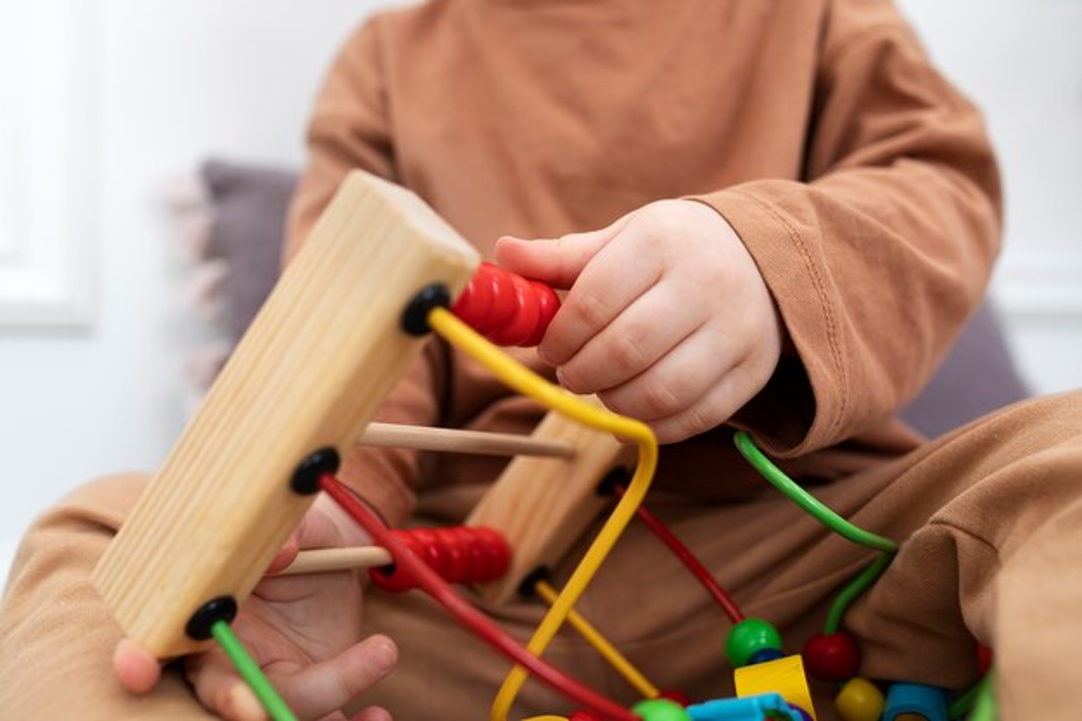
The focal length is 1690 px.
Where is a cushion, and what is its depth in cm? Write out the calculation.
Location: (263, 242)
Opposite edges: (215, 222), (1024, 388)
Size in the image = √((1024 − 215)² + (388 − 222)²) = 826 px
Physical size ≈ 43.1 cm
Distance = focal length × physical size ÷ size in the image = 1690 × 43.1 ÷ 826 = 88.2 cm
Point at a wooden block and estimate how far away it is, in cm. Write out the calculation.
Location: (280, 410)
Opposite edges: (128, 635), (419, 199)
Size in the image = √((419 − 128)² + (635 − 199)²) = 524 px
Physical size ≈ 14.2 cm
Distance = focal length × physical size ÷ size in the image = 1690 × 14.2 ÷ 524 = 45.8 cm
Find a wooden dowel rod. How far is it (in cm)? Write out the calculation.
Location: (462, 441)
Opposite edges: (363, 434), (574, 450)
Size in the image = √((574 − 363)² + (450 − 434)²) = 212 px
Physical size ≈ 6.6 cm
Distance = focal length × physical size ÷ size in the image = 1690 × 6.6 ÷ 212 = 52.6 cm
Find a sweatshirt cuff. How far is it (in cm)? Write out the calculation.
Location: (806, 327)
Opposite edges: (761, 182), (813, 448)
Size in the image = √((813 − 761)² + (448 − 182)²) = 271 px
Physical size ≈ 8.7 cm
Distance = focal length × physical size ÷ size in the image = 1690 × 8.7 ÷ 271 = 54.3 cm
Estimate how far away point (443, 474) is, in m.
0.705
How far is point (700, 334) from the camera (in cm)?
51.0
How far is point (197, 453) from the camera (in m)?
0.470
